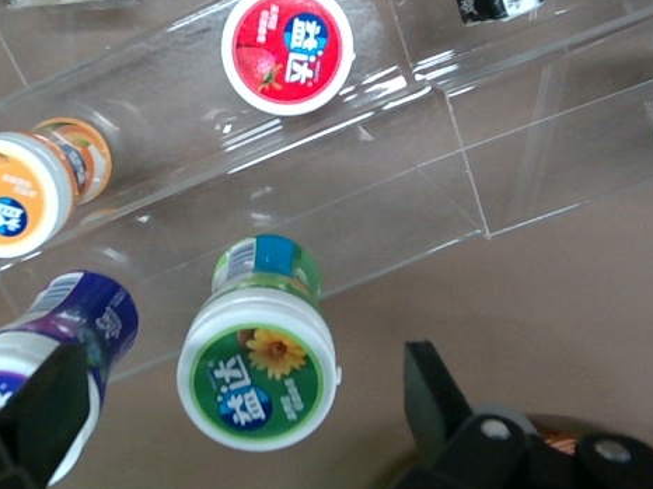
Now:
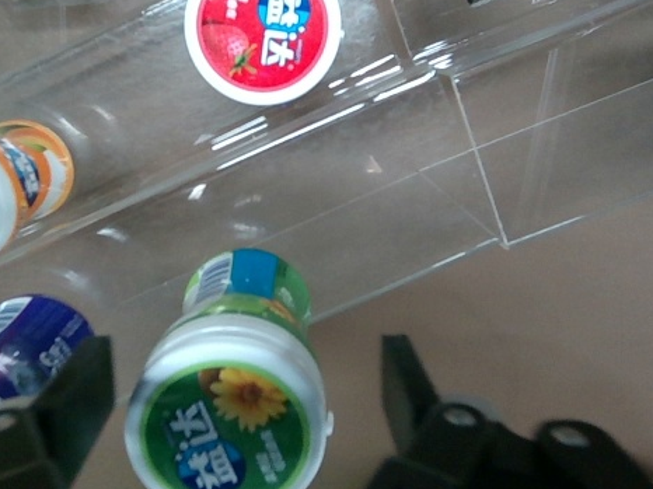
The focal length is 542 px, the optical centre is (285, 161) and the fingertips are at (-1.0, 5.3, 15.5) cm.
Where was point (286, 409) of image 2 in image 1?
[305, 363]
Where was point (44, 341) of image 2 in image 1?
[97, 308]
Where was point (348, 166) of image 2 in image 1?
[354, 164]
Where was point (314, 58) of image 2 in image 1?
[330, 76]
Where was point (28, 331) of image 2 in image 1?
[85, 300]
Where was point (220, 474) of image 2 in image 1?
[252, 412]
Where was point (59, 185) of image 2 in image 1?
[100, 176]
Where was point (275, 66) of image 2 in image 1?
[297, 83]
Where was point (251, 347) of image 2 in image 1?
[277, 313]
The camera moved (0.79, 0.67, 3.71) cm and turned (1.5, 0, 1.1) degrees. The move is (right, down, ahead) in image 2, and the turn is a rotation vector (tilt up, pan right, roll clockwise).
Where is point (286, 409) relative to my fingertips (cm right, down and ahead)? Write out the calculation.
Match in image 1: (305, 363)
Lens distortion: small
Corrected for the turn = (305, 363) rotated by (-1.5, 0, -1.1) degrees = (309, 379)
Shift in y = 379 − 409 = -30 px
Pixels from centre = 379 − 161 = 218 px
Depth = (focal length × move down − pixels from centre × move ahead) / shift = (542 × 0.67 − 218 × 3.71) / (-30) = (363.14 − 808.78) / (-30) = -445.64 / (-30) = 14.9 cm
Right of the camera = (x − centre x) × depth / focal length = (286 − 285) × 14.9 / 542 = 0.0 cm
Down from the camera = (y − centre y) × depth / focal length = (409 − 161) × 14.9 / 542 = 6.8 cm
Offset = (right, down, depth) − fingertips = (0.0, 6.8, 14.9) − (-1.0, 5.3, 15.5) = (1.0, 1.5, -0.6) cm
Is that point where the fingertips would close? maybe
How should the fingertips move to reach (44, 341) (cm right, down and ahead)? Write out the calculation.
Match in image 1: (97, 308)
Lens distortion: small
Corrected for the turn = (97, 308) rotated by (-1.5, 0, -1.1) degrees = (99, 327)
Shift in x = 99 − 44 = 55 px
Pixels from centre = 99 − 285 = -186 px
Depth = (focal length × move right − pixels from centre × move ahead) / shift = (542 × 0.79 − (-186) × 3.71) / 55 = (428.18 − (-690.06)) / 55 = 1118.24 / 55 = 20.3 cm
Right of the camera = (x − centre x) × depth / focal length = (44 − 285) × 20.3 / 542 = -9.0 cm
Down from the camera = (y − centre y) × depth / focal length = (341 − 161) × 20.3 / 542 = 6.7 cm
Offset = (right, down, depth) − fingertips = (-9.0, 6.7, 20.3) − (-1.0, 5.3, 15.5) = (-8.0, 1.4, 4.8) cm
Is that point where the fingertips would close? no
